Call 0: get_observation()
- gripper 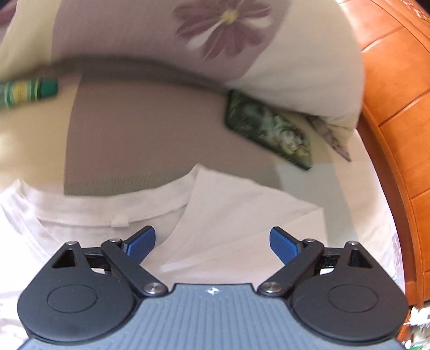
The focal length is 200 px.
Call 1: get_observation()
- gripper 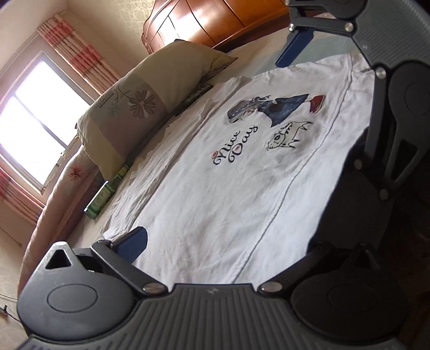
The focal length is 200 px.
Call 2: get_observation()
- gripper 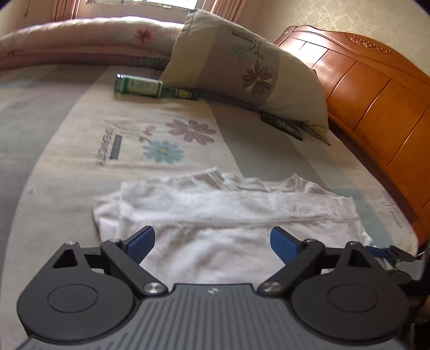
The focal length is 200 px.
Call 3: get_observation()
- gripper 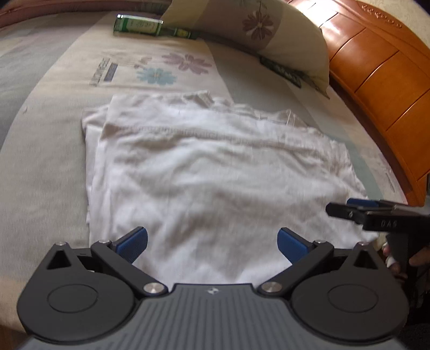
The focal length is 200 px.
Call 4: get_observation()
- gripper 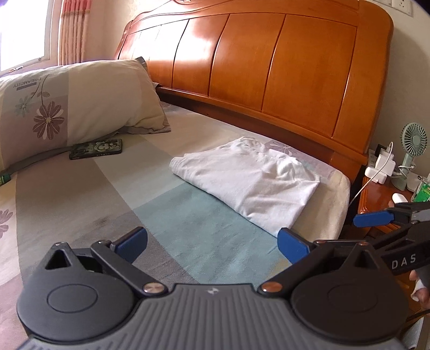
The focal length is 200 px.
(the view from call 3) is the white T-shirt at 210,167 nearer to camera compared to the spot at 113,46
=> yes
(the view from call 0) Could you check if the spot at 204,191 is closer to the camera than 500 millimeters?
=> yes
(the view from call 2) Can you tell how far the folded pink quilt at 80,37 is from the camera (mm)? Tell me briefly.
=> Approximately 489 millimeters.
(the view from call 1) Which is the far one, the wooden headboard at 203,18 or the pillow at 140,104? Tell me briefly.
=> The wooden headboard is further away.
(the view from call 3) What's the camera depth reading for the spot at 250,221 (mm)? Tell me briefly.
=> Depth: 206 millimeters.
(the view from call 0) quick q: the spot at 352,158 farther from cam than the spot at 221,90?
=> yes
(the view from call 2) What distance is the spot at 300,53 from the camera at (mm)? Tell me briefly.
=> It's roughly 1169 millimeters from the lens.
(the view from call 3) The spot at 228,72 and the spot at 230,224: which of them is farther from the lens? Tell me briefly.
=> The spot at 228,72 is further away.
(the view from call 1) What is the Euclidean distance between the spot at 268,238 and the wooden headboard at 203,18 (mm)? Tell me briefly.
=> Approximately 1159 millimeters.
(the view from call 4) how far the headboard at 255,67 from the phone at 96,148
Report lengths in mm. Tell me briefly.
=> Looks like 581 millimeters.
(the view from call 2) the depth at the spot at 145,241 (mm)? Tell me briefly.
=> About 126 millimeters from the camera.
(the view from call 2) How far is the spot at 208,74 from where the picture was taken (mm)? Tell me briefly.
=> That's 536 millimeters.
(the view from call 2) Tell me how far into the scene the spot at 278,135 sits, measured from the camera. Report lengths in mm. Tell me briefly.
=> I'd estimate 565 millimeters.
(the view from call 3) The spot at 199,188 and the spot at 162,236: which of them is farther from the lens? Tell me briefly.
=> I'd go with the spot at 199,188.
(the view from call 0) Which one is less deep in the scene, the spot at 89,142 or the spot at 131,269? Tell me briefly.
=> The spot at 131,269.
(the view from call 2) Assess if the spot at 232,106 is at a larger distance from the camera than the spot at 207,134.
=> yes
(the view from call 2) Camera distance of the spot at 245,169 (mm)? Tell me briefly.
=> That's 376 millimeters.
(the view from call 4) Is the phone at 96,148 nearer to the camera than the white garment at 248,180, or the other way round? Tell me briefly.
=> The white garment.
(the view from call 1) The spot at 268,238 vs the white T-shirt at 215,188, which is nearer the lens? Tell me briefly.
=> The spot at 268,238 is closest.
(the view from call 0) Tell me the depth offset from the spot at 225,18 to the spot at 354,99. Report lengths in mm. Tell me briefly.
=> It's 125 millimeters farther away.
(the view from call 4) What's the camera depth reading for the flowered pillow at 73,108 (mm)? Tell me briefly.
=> 444 millimeters or so.
